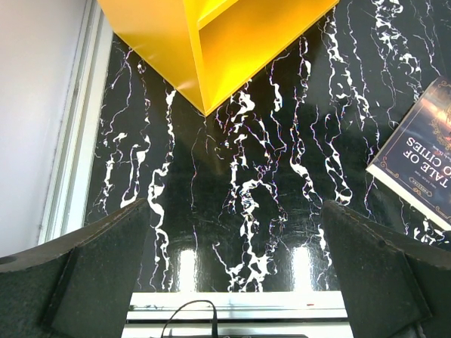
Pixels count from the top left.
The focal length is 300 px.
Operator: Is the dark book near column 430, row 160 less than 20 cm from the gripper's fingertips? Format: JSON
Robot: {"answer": false}
